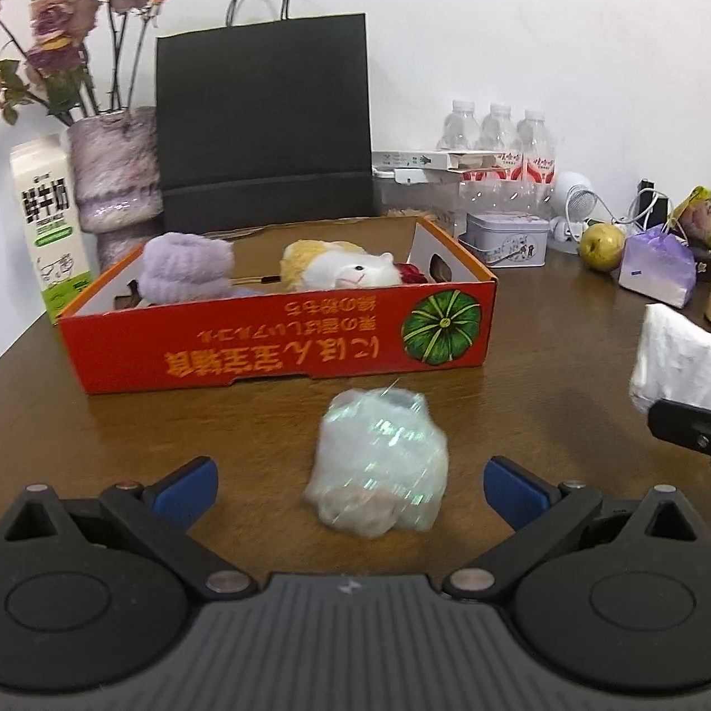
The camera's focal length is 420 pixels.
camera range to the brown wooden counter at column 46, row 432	0.25 m.
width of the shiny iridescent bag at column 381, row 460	0.06 m.
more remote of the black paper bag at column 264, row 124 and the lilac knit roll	The black paper bag.
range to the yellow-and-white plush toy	0.33 m.
